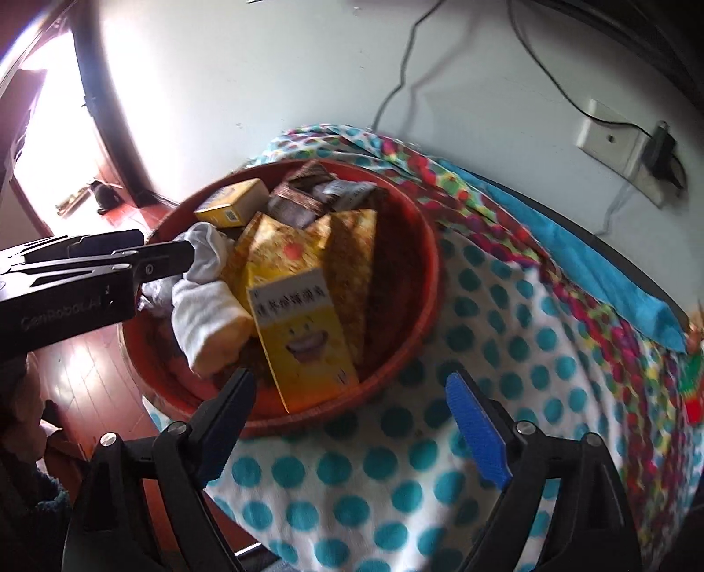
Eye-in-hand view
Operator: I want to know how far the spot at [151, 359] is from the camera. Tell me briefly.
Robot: 0.20 meters.
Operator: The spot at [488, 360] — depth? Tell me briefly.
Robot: Its depth is about 0.20 meters.
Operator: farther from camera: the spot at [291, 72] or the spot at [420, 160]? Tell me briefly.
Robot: The spot at [291, 72], by depth.
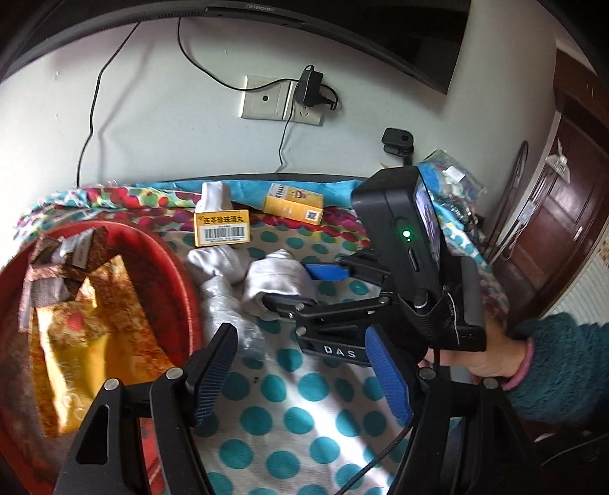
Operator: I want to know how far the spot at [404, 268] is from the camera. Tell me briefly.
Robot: 0.11 meters.
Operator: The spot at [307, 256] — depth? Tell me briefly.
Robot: Its depth is about 0.29 meters.
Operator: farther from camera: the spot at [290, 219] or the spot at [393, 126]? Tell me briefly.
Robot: The spot at [393, 126], by depth.
